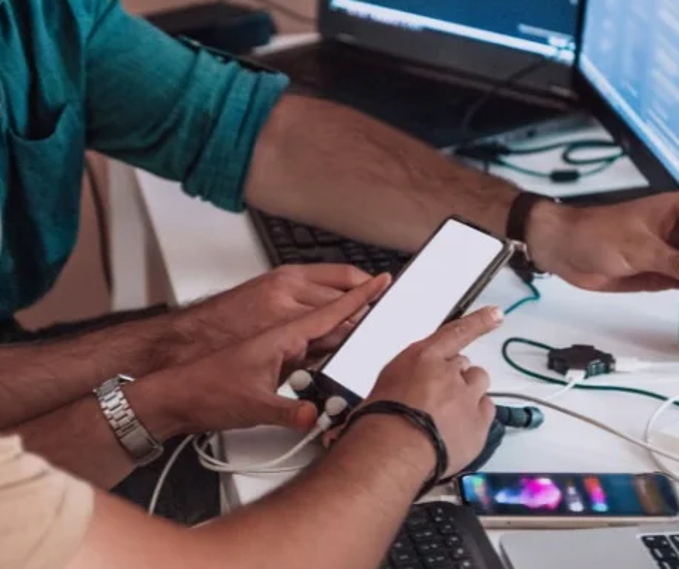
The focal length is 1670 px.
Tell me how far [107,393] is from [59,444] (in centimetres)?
6

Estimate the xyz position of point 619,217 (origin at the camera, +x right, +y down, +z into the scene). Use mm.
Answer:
(267, -64, 1607)

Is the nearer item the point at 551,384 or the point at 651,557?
the point at 651,557

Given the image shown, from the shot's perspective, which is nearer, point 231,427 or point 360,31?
point 231,427

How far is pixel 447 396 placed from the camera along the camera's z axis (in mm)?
1265

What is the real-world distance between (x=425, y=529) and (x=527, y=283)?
50 cm

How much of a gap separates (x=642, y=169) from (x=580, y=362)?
0.35 meters

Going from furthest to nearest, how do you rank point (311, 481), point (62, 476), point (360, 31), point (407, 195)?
point (360, 31) → point (407, 195) → point (311, 481) → point (62, 476)

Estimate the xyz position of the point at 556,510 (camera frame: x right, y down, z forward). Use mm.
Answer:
(163, 170, 1261)

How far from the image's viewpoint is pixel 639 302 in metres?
1.65

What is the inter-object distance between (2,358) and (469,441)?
53cm

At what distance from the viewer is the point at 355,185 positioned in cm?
179

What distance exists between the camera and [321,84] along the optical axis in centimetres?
223

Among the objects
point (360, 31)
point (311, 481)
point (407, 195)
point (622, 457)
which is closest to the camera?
point (311, 481)

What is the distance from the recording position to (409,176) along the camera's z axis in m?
1.79

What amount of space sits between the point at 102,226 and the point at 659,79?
47.2 inches

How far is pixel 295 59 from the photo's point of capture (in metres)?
2.32

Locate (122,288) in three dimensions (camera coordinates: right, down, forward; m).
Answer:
(-0.30, 0.01, 2.27)

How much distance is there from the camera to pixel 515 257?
170 centimetres

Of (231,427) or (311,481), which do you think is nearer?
(311,481)

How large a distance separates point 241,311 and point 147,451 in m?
0.17

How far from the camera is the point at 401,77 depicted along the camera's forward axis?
2.26m

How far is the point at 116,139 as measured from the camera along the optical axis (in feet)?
6.29
